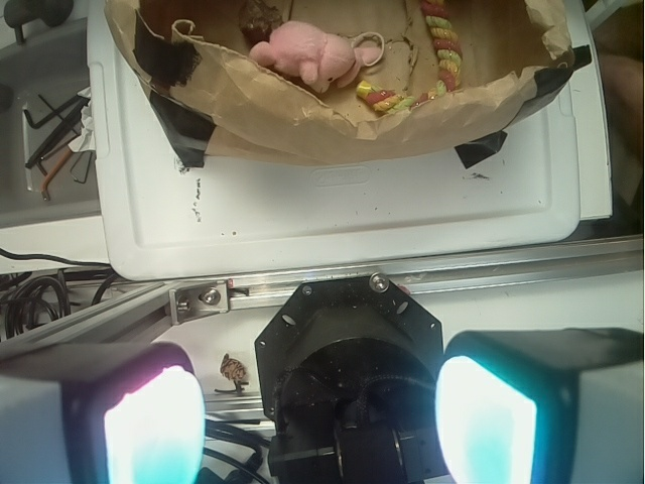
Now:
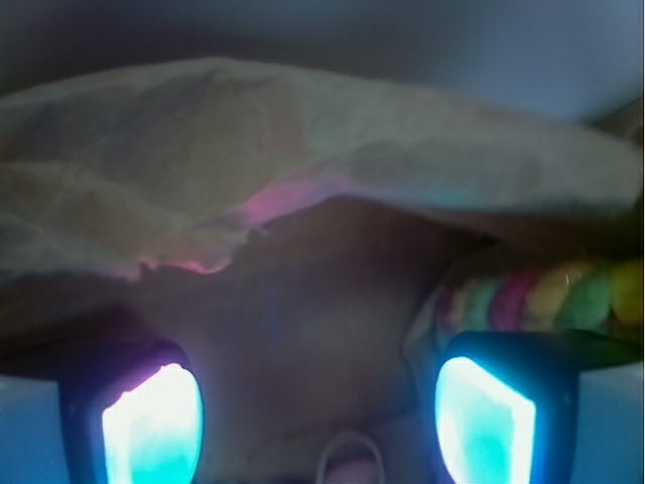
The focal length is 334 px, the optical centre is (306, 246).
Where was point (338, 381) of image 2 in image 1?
[348, 13]
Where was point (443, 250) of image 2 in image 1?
out of view
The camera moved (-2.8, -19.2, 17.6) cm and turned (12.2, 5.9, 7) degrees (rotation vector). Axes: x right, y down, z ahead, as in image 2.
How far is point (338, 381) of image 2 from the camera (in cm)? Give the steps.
Match in image 1: (348, 13)
Lens distortion: too large to triangulate
Estimated depth ≈ 13.4 cm
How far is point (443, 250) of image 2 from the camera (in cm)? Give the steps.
Match in image 1: out of view, so can't triangulate
Estimated depth ≈ 14.3 cm
